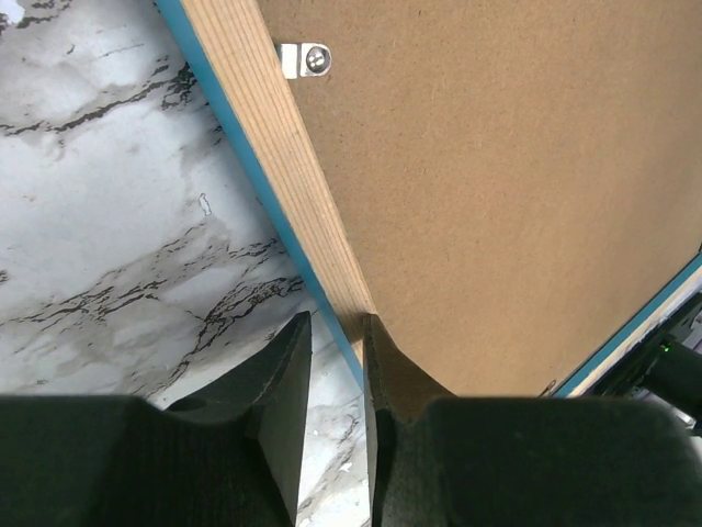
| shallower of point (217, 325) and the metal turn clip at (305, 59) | the metal turn clip at (305, 59) |
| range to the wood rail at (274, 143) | 0.106 meters |
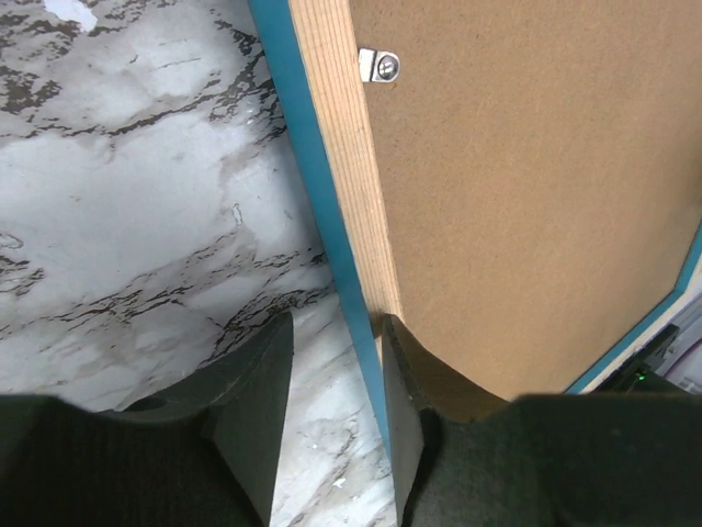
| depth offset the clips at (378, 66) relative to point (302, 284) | -0.032 meters |
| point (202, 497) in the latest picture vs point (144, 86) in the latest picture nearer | point (202, 497) in the latest picture |
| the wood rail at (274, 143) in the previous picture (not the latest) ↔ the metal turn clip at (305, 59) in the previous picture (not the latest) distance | 0.023 meters |
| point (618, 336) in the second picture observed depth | 0.364 meters |
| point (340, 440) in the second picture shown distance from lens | 0.208 meters |
